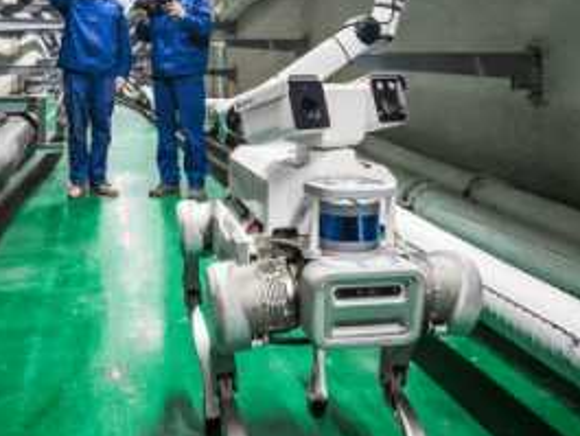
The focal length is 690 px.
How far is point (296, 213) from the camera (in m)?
1.689
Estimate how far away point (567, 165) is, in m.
3.273
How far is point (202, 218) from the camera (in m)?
2.185
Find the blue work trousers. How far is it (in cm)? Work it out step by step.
Location: (86, 121)
Opposite edges: (88, 75), (88, 182)
Apparent size = 182 - 75 = 107 px
Physical size ~ 77.0 cm
Depth = focal length * physical size / apparent size = 690 * 77.0 / 107 = 496.5 cm
